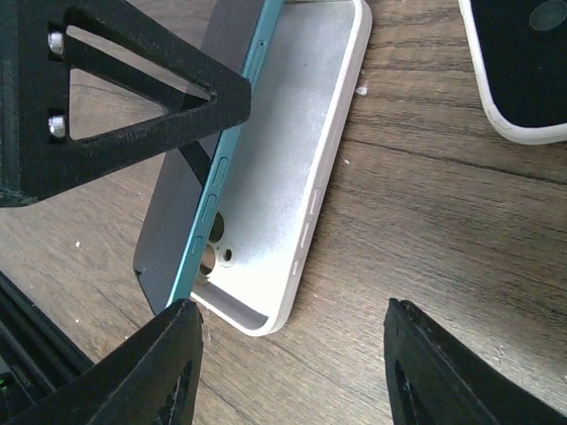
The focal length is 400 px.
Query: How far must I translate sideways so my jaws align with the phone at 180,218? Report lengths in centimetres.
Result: 4.4 centimetres left
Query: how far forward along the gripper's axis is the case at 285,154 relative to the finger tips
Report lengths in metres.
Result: 0.101 metres
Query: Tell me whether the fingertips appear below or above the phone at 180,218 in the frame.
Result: below
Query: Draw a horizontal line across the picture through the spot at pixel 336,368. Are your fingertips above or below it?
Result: above
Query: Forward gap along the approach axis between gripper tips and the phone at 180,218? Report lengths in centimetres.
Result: 6.3 centimetres
